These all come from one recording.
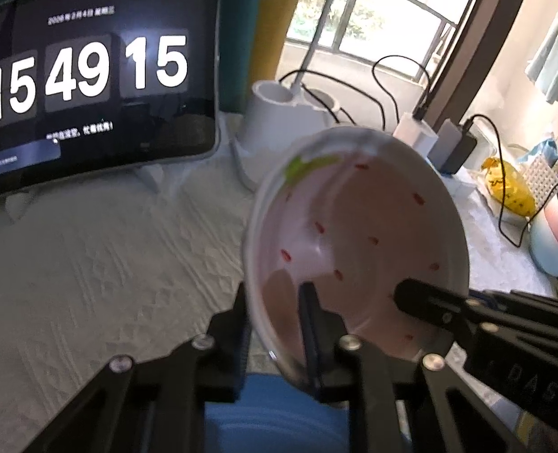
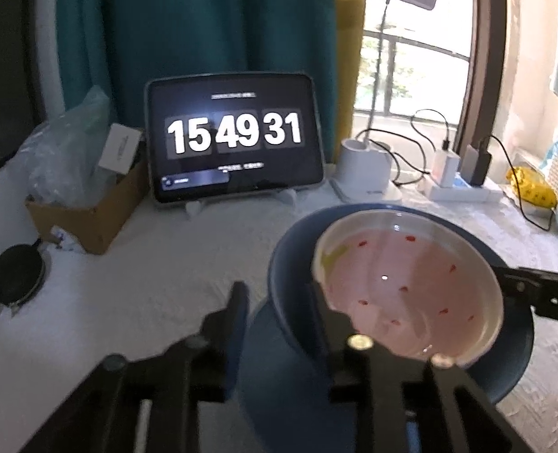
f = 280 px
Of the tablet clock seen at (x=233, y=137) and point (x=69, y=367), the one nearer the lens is point (x=69, y=367).
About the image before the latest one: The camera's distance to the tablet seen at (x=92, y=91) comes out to 15.9cm.
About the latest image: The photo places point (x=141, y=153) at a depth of 32.3cm.
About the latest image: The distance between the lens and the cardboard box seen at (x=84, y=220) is 24.1cm.
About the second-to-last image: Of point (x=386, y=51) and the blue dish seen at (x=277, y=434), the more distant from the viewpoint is point (x=386, y=51).
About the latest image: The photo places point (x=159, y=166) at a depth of 32.5cm.
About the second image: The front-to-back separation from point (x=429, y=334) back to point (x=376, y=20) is 124.2cm.
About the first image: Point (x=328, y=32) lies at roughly 145.0cm from the camera.
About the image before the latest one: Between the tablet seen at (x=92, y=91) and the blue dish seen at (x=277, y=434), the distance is 26.4cm.
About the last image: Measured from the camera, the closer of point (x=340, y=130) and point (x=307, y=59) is point (x=307, y=59).
